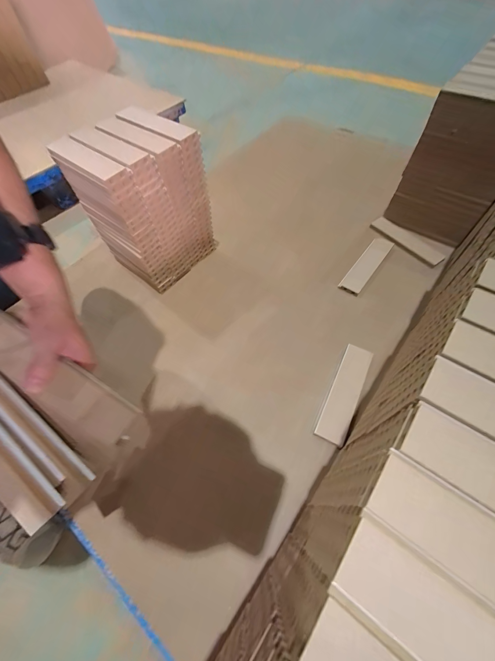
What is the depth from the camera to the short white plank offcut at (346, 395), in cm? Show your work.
Opposite edges: (360, 348), (326, 441)
True size across the line of sight ≈ 16.7 cm
Size in pixels = sqrt((360 - 326)^2 + (441 - 348)^2) = 99 px
Focal length ≈ 280 px
Depth = focal length * true size / size in pixels = 280 * 16.7 / 99 = 47.2 cm
